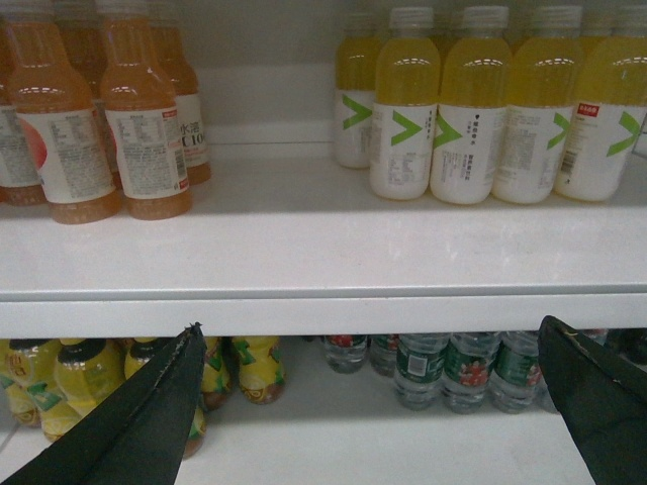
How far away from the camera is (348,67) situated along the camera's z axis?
0.486 meters

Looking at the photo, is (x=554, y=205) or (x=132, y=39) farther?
(x=554, y=205)

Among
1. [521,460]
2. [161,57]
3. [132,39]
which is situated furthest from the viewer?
[521,460]

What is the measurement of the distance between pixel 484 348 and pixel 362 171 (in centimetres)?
27.1

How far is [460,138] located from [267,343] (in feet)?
1.084

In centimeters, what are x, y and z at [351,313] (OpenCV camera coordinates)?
(1.3, 4.4, 30.3)

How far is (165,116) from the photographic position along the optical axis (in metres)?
0.371

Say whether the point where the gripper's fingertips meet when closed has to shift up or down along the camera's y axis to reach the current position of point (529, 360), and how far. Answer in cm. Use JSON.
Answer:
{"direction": "down", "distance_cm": 10.8}

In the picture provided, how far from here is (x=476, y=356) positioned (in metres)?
0.497

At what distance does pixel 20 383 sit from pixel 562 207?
0.626 m

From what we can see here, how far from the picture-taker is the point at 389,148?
0.412 meters

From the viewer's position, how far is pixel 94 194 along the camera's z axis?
0.392 meters

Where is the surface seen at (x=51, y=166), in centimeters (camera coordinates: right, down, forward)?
(-25.8, -8.2, 36.5)

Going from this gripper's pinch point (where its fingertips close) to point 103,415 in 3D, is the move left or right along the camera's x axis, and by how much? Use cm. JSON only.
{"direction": "left", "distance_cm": 4.8}

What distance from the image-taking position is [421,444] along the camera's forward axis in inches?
20.61

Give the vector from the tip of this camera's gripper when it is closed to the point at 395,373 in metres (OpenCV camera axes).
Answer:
(0.078, 0.142, 0.463)

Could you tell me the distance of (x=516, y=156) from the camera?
40.8 centimetres

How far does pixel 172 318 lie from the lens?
302 mm

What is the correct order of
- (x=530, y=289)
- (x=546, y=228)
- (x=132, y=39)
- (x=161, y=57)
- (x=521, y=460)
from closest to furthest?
(x=530, y=289), (x=132, y=39), (x=546, y=228), (x=161, y=57), (x=521, y=460)

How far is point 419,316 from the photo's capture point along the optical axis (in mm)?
305

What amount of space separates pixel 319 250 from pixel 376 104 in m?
0.169

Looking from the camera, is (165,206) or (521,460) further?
(521,460)

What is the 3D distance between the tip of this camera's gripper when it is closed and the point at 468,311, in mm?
225

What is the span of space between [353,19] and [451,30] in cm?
14.1

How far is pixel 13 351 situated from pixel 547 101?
23.88 inches

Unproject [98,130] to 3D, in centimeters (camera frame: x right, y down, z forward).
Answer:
(-22.6, -12.1, 38.6)

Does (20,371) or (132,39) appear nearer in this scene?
(132,39)
